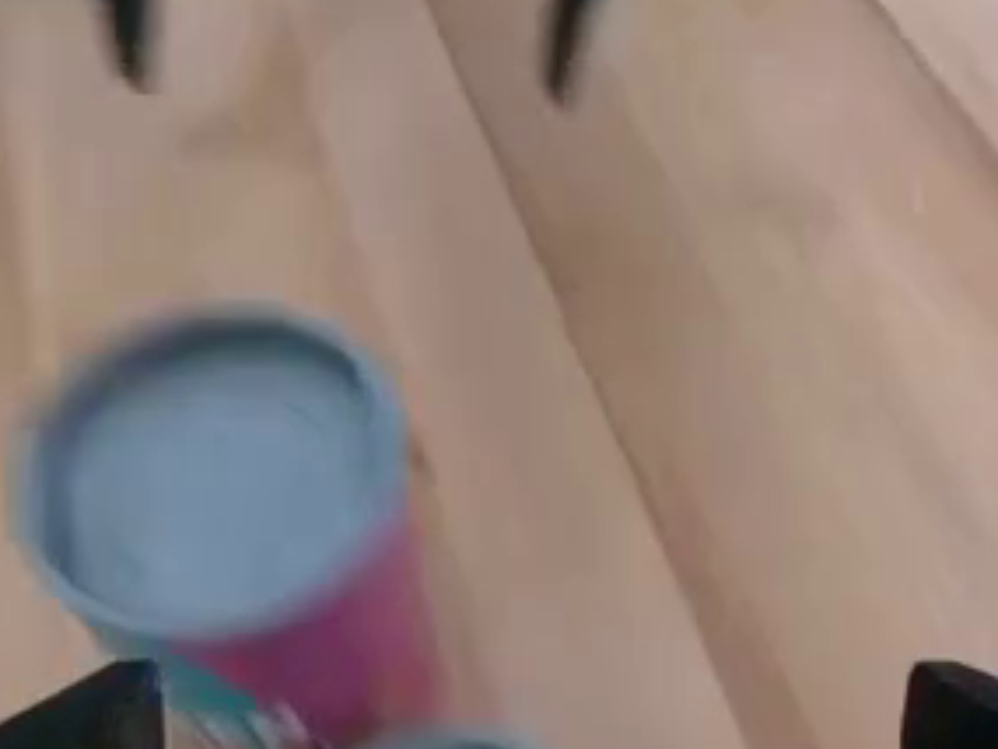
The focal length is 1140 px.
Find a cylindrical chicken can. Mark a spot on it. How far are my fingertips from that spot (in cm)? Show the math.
Where the fingertips would meet: pixel (558, 699), depth ~ 10.9 cm
Cylindrical chicken can: pixel (215, 512), depth ~ 18.0 cm
Forward = object depth - fingertip depth = 18.0 - 10.9 = 7.1 cm
Right of the fingertips ~ -4.7 cm
Down from the fingertips ~ -1.7 cm
Distance = sqrt(forward**2 + right**2 + down**2) = sqrt(7.1**2 + (-4.7)**2 + (-1.7)**2) = 8.7 cm
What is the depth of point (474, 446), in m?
0.276
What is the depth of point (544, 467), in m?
0.271
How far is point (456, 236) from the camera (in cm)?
31.4
